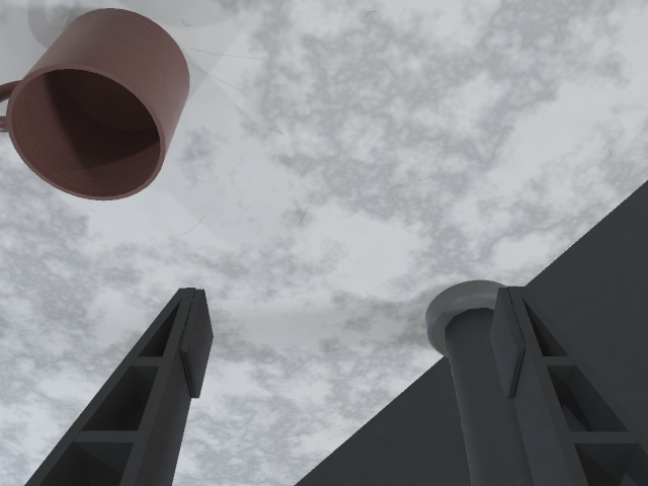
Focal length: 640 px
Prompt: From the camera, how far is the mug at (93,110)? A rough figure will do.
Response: 46 cm

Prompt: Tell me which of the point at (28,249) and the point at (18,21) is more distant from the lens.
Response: the point at (28,249)

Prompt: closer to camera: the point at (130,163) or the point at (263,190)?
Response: the point at (130,163)

